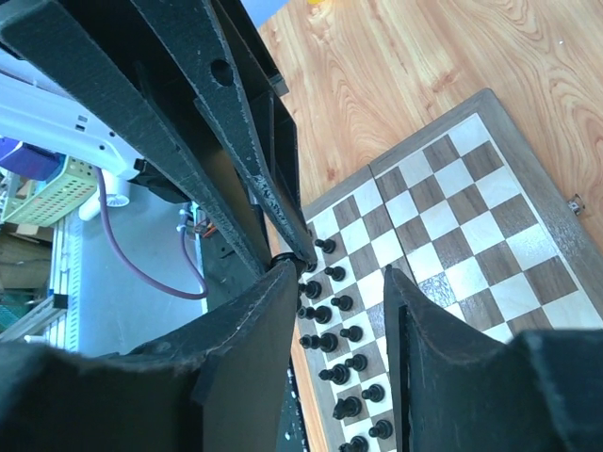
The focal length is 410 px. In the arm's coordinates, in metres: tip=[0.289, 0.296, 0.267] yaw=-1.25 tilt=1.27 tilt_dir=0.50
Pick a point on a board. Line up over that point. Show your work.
Board: pixel (451, 212)
Going straight down, the gripper lands at: (494, 327)
Error right in the picture ≈ -0.022 m
Error up in the picture ≈ 0.103 m
Picture right, in the arm's axes = (cos(yaw), sin(yaw)) = (cos(-1.25), sin(-1.25)) = (0.315, -0.949)
Picture up, in the arm's axes = (-sin(yaw), cos(yaw)) = (0.949, 0.315)
Move = error right × picture right + error up × picture up = -0.022 × (0.315, -0.949) + 0.103 × (0.949, 0.315) = (0.091, 0.053) m
Target = tip + move = (0.289, 0.296) + (0.091, 0.053) = (0.380, 0.349) m
Distance to move = √(0.091² + 0.053²) = 0.105 m
Lined up to begin with (within 0.02 m)? 0.105 ≥ 0.02, so no
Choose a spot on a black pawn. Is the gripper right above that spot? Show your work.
Black pawn: pixel (374, 393)
Going straight down, the gripper lands at: (494, 327)
Error right in the picture ≈ -0.106 m
Error up in the picture ≈ -0.055 m
Picture right, in the arm's axes = (cos(yaw), sin(yaw)) = (cos(-1.25), sin(-1.25)) = (0.315, -0.949)
Picture up, in the arm's axes = (-sin(yaw), cos(yaw)) = (0.949, 0.315)
Move = error right × picture right + error up × picture up = -0.106 × (0.315, -0.949) + (-0.055) × (0.949, 0.315) = (-0.086, 0.083) m
Target = tip + move = (0.289, 0.296) + (-0.086, 0.083) = (0.203, 0.379) m
Distance to move = √((-0.086)² + 0.083²) = 0.120 m
Lined up (within 0.02 m)? 0.120 ≥ 0.02, so no
